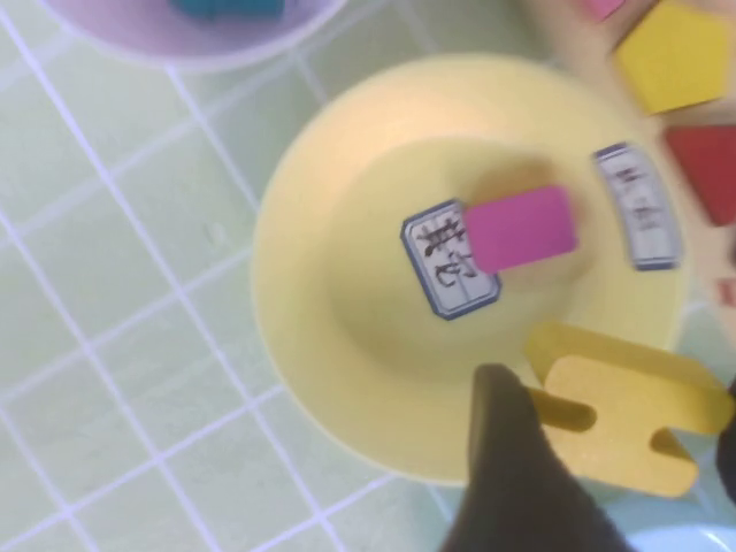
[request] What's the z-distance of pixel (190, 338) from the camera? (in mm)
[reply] 250 millimetres, roughly.
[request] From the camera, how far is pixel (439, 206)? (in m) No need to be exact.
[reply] Somewhere near 0.24 metres.
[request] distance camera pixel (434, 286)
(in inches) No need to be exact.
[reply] The camera is 9 inches from pixel (434, 286).
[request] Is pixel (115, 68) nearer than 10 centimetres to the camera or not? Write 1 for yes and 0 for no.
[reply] 0
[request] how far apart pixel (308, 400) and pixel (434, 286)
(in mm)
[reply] Straight line: 59 millimetres.
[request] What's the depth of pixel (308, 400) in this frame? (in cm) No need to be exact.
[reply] 21 centimetres from the camera.
